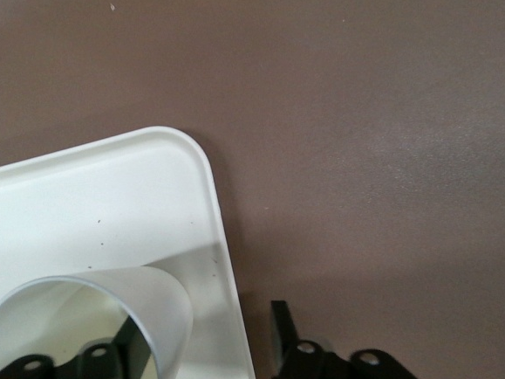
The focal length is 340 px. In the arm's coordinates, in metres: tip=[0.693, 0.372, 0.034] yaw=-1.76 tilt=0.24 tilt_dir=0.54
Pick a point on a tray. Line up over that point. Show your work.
Tray: pixel (108, 201)
Spot straight below the gripper: (223, 299)
Gap right in the image: about -0.071 m
Gap up in the image: about 0.059 m
Image right, in the arm's axes = (cos(yaw), sin(yaw)) = (cos(-1.76), sin(-1.76)) = (-0.188, -0.982)
Image up, in the arm's axes = (-sin(yaw), cos(yaw)) = (0.982, -0.188)
Move = gap right * image right + gap up * image up = -0.071 * (-0.188, -0.982) + 0.059 * (0.982, -0.188) = (0.071, 0.059) m
Goal = tip + move = (0.693, 0.372) + (0.071, 0.059) = (0.764, 0.431) m
Length of the move = sqrt(0.071^2 + 0.059^2) = 0.092 m
Lined up to begin with (within 0.02 m)? 0.092 >= 0.02, so no
